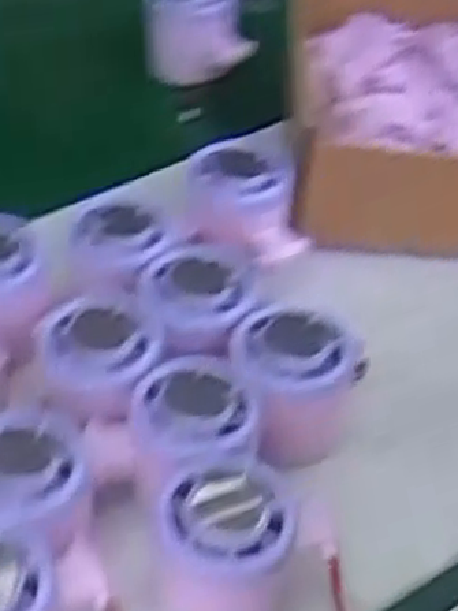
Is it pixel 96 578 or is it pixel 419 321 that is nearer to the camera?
pixel 96 578

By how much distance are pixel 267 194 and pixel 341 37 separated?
15.2 cm

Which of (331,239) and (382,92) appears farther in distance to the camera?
(382,92)

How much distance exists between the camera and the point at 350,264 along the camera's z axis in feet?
1.851

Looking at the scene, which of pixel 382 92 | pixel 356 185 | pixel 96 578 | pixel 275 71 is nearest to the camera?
pixel 96 578

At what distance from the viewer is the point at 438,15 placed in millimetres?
678

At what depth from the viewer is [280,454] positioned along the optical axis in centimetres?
45.6

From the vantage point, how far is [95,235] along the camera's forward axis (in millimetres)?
501

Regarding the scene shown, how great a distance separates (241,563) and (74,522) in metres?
0.070

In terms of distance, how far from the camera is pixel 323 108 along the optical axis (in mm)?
606

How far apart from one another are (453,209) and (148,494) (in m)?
0.232

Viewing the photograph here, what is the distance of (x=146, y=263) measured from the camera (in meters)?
0.488

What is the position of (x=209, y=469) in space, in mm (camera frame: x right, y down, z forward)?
(-8, 65, 395)

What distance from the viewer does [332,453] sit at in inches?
18.27

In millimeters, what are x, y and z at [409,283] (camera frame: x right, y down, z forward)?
(99, -11, 564)

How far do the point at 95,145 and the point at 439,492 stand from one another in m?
0.596

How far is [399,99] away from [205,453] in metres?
0.299

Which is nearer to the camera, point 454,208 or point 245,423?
point 245,423

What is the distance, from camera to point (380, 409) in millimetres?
489

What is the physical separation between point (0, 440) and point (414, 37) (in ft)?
1.316

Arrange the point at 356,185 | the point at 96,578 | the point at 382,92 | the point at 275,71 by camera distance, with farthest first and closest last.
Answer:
the point at 275,71 → the point at 382,92 → the point at 356,185 → the point at 96,578

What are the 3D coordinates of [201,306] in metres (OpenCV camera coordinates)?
(-0.013, 0.001, 0.466)

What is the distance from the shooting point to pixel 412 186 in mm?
541
